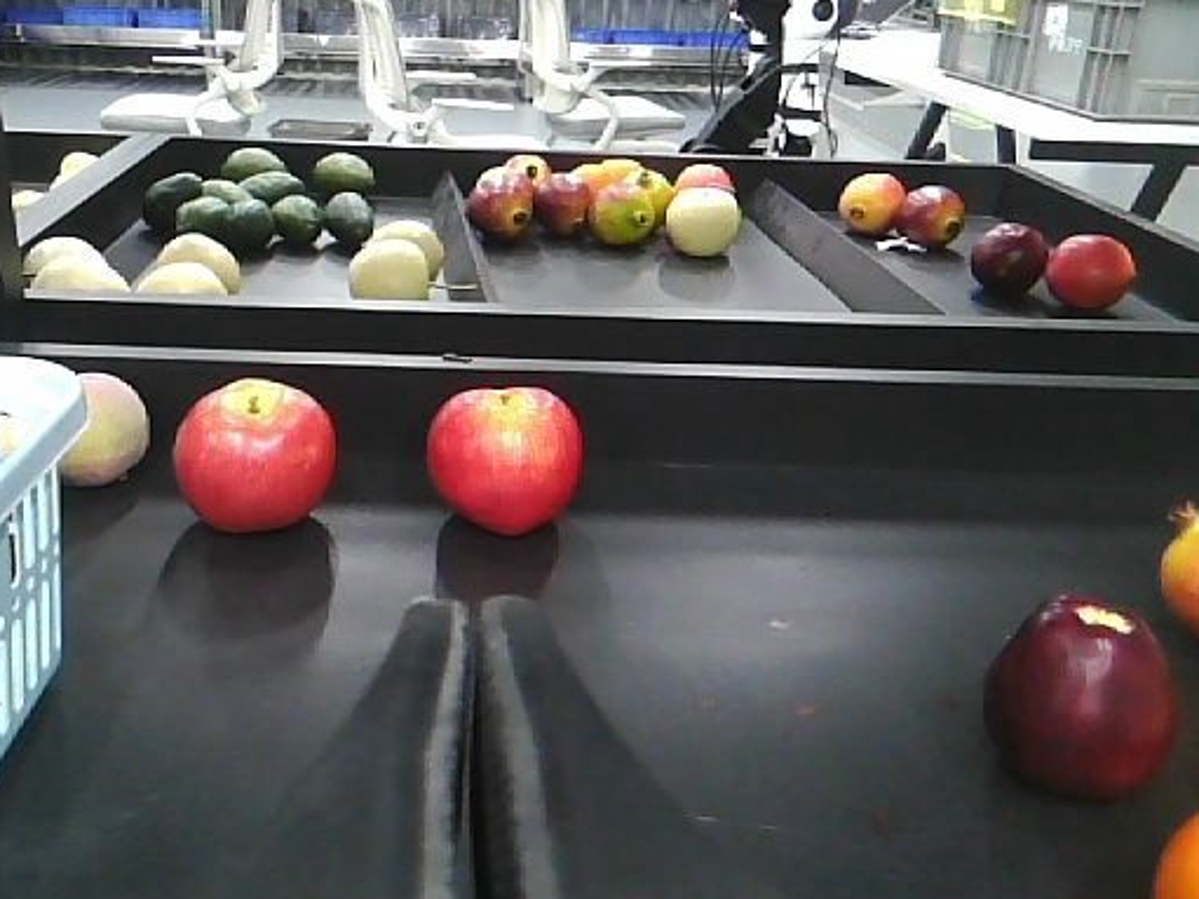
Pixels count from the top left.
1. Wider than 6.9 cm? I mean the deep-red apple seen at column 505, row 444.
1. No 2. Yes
2
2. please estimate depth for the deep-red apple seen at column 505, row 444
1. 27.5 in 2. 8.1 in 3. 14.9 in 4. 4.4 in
1
